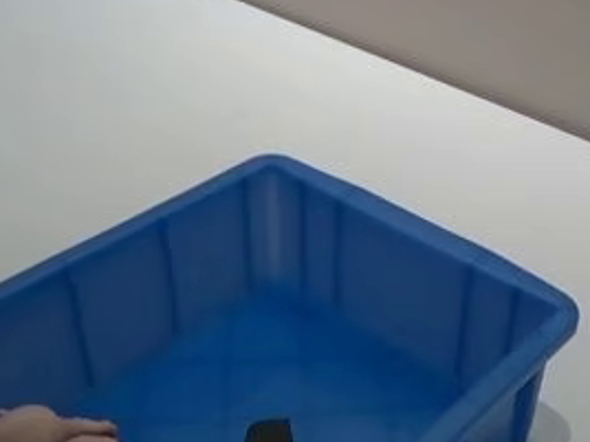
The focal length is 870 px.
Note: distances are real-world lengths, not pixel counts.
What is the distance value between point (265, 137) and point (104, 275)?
23.5cm

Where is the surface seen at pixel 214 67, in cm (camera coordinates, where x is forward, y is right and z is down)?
(67.1, -5.8, -11.6)

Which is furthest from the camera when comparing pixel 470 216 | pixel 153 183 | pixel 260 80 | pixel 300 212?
pixel 260 80

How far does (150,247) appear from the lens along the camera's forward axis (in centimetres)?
39.0

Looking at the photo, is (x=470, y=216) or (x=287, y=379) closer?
(x=287, y=379)

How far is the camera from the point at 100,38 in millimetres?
715

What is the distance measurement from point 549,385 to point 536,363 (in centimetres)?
8.6

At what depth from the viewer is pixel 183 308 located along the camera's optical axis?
0.419m

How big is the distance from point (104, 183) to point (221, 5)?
0.279m

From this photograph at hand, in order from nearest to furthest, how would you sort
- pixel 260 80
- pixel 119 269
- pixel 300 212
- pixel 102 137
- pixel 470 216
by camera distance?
pixel 119 269 < pixel 300 212 < pixel 470 216 < pixel 102 137 < pixel 260 80

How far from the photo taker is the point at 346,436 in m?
0.373

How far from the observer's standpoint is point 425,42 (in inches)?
25.99

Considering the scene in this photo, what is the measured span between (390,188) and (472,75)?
155 mm

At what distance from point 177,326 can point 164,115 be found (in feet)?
0.761

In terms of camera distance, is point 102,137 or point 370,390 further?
point 102,137

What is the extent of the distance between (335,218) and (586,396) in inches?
5.66

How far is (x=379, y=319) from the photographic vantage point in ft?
1.361

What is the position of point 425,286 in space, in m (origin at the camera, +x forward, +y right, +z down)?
(0.386, 0.059, 0.030)

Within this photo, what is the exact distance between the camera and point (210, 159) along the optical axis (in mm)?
568

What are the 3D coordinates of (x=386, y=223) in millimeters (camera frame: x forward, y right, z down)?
(389, 41, 1)

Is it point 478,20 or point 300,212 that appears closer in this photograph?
point 300,212

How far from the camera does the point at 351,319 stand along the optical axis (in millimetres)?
429

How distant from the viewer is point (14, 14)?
75.1cm
